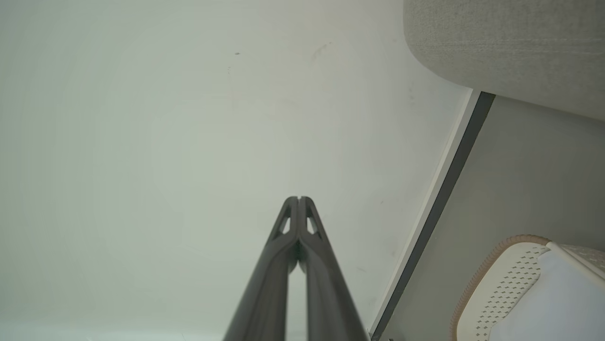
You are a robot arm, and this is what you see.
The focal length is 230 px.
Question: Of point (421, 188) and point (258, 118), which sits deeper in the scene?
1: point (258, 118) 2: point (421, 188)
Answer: 2

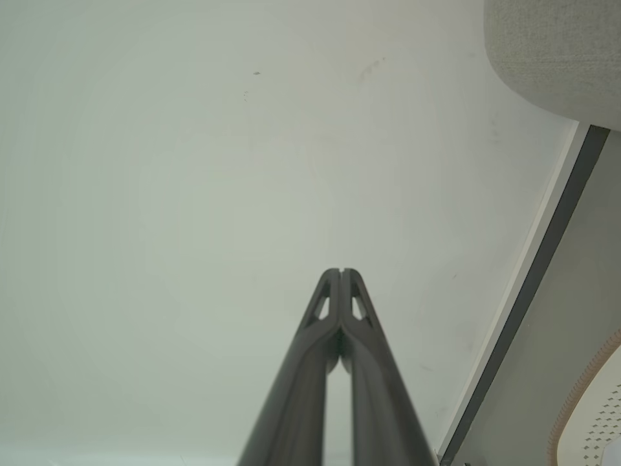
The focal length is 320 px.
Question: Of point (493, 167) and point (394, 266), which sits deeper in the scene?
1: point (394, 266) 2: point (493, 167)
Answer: 1

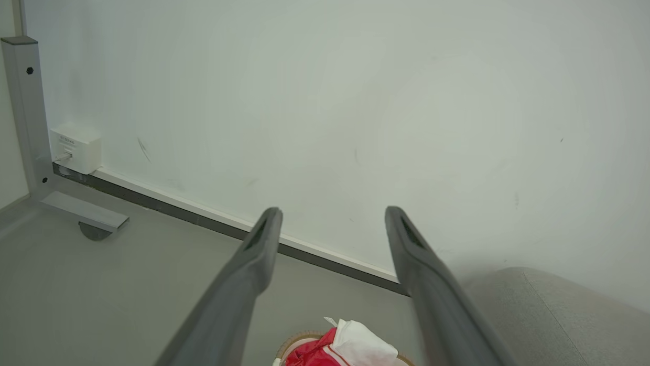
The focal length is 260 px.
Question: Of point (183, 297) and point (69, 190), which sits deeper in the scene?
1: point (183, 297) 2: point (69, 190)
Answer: 2

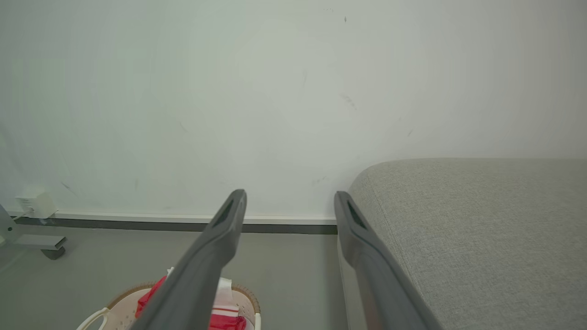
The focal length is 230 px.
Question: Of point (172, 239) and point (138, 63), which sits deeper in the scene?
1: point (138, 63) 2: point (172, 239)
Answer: 2

